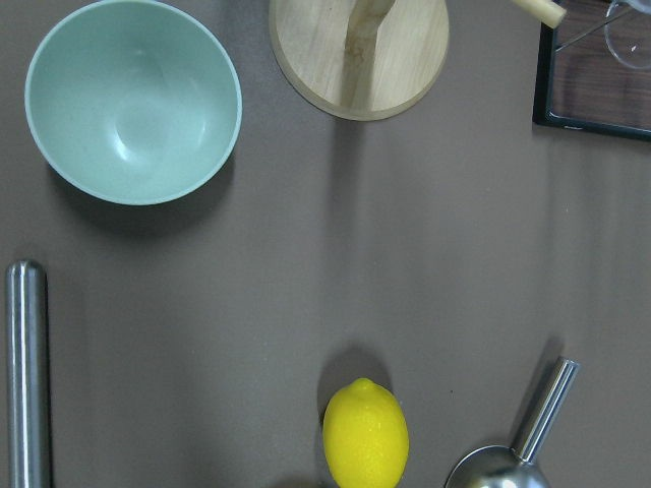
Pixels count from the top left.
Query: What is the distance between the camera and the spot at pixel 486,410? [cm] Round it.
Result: ~41 cm
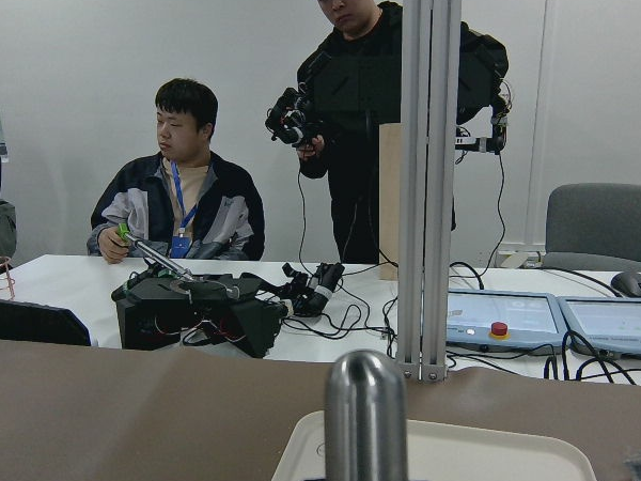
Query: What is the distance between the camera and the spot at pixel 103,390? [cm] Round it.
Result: ~67 cm
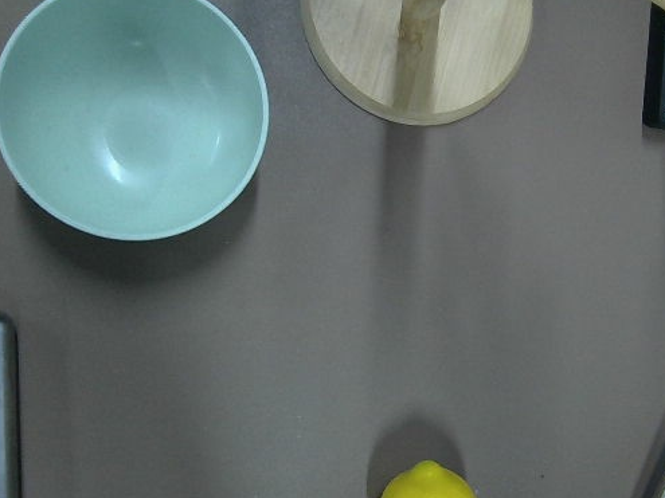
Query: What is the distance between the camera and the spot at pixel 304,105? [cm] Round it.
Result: ~39 cm
